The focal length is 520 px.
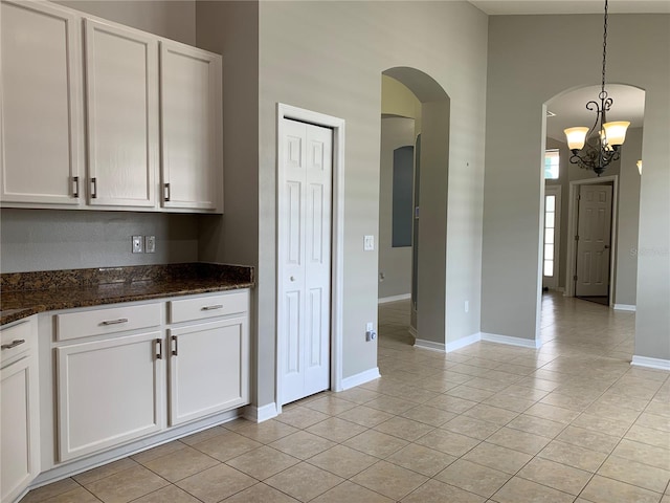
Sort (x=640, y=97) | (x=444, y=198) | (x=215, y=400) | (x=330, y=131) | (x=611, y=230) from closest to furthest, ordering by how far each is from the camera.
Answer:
(x=215, y=400) < (x=330, y=131) < (x=444, y=198) < (x=640, y=97) < (x=611, y=230)

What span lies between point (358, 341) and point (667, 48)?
3943mm

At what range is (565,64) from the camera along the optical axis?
5305 mm

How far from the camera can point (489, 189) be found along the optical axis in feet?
18.9

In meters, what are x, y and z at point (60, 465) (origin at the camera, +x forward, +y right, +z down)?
(2.56, -1.36, 1.06)

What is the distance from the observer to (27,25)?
2598mm

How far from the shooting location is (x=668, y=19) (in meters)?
4.77

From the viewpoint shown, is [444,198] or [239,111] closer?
[239,111]

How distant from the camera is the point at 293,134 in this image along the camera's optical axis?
141 inches

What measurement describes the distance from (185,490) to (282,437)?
0.75 m

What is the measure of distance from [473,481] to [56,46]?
3.14 metres

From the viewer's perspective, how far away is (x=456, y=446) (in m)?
3.06

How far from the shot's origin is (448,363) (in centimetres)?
489

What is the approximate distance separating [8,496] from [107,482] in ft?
1.54

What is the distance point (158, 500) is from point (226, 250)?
5.35 ft

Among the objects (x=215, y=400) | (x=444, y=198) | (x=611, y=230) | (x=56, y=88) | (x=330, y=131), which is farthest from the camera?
(x=611, y=230)

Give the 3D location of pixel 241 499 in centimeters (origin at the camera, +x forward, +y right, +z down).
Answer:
(246, -45, 118)

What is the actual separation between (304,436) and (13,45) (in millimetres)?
2652

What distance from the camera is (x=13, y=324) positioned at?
2238 mm

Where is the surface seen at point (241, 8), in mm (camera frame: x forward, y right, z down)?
(3344, -608, -1573)

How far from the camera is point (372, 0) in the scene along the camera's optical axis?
4121mm

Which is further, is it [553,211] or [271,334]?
[553,211]

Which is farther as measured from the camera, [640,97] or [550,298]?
[550,298]
